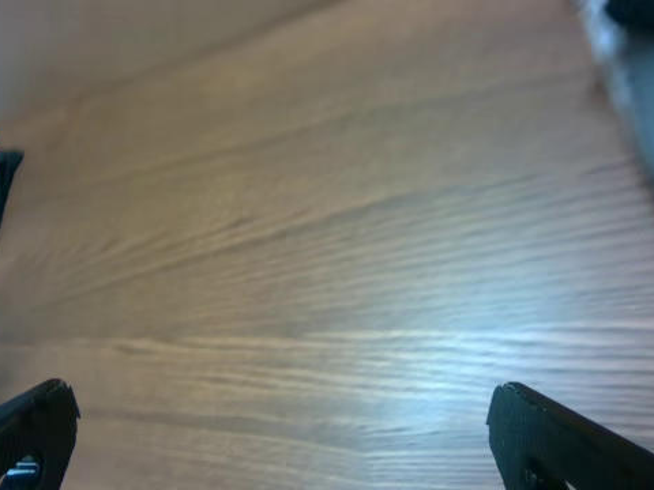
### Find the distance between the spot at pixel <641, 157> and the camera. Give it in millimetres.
343

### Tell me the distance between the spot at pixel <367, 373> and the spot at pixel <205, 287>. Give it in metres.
0.186

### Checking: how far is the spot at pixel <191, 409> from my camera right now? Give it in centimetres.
40.3

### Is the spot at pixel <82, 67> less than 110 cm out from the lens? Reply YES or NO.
YES

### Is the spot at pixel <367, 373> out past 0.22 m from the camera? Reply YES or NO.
YES

